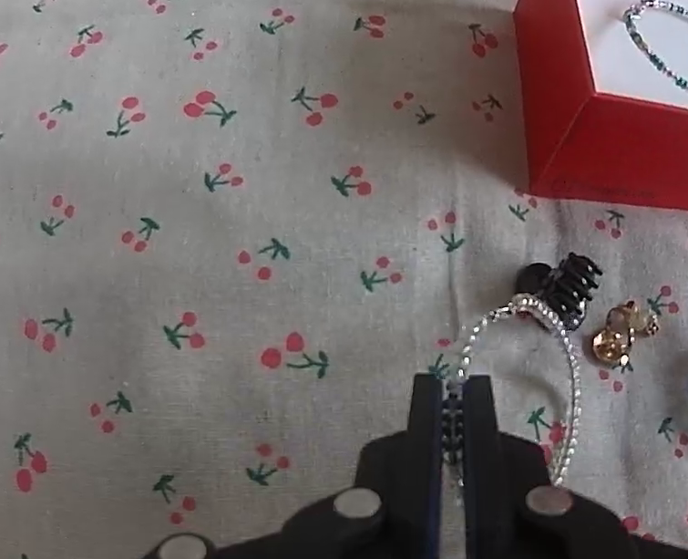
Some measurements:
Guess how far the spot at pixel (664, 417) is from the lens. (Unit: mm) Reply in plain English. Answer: From the viewpoint of this photo, the spot at pixel (664, 417) is 157 millimetres away.
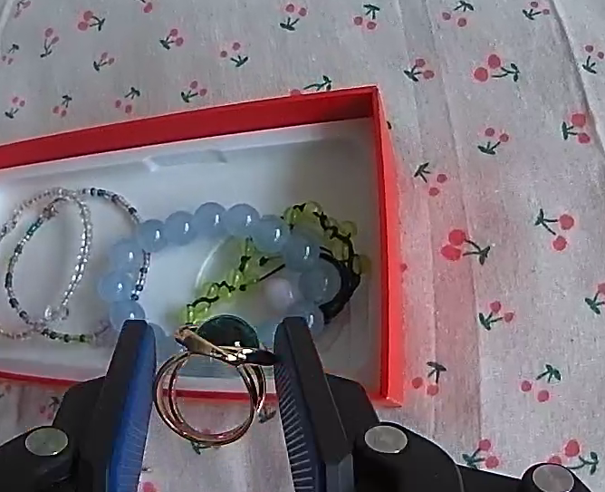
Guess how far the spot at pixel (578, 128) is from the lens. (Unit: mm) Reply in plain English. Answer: From the viewpoint of this photo, the spot at pixel (578, 128) is 199 millimetres away.
